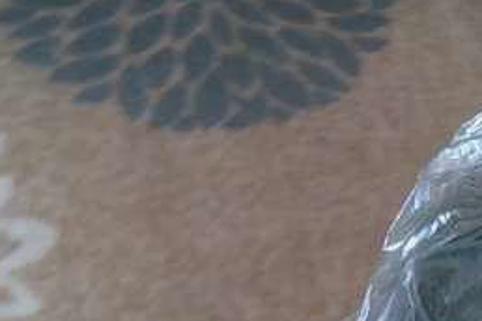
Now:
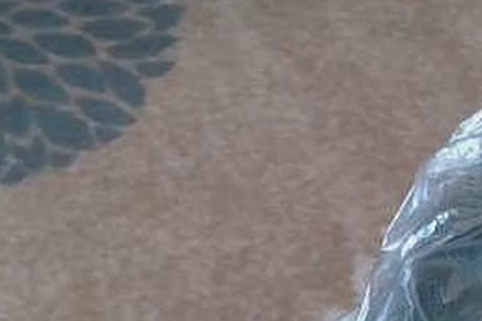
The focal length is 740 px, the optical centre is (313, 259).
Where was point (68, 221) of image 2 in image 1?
[285, 172]
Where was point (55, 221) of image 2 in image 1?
[273, 170]
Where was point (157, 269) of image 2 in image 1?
[367, 230]
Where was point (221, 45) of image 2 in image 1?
[433, 31]
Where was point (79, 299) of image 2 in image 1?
[293, 246]
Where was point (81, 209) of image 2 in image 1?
[298, 163]
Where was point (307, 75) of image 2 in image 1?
out of view
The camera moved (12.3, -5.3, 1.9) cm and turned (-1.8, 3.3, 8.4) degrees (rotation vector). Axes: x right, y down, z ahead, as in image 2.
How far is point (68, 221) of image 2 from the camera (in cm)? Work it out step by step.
Match in image 1: (285, 172)
Lens distortion: small
Without the rotation = (285, 172) rotated by (1.8, -3.3, -8.4) degrees = (228, 156)
Disparity in x = 228 − 68 = 160 px
Pixels from centre = 228 − 313 = -85 px
Depth = (focal length × move right − pixels from centre × move ahead) / disparity = (740 × 12.3 − (-85) × 1.9) / 160 = (9102 − (-161.5)) / 160 = 9263.5 / 160 = 57.9 cm
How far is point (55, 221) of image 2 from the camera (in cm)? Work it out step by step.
Match in image 1: (273, 170)
Lens distortion: small
Without the rotation = (273, 170) rotated by (1.8, -3.3, -8.4) degrees = (216, 156)
Disparity in x = 216 − 55 = 161 px
Pixels from centre = 216 − 313 = -97 px
Depth = (focal length × move right − pixels from centre × move ahead) / disparity = (740 × 12.3 − (-97) × 1.9) / 161 = (9102 − (-184.3)) / 161 = 9286.3 / 161 = 57.7 cm
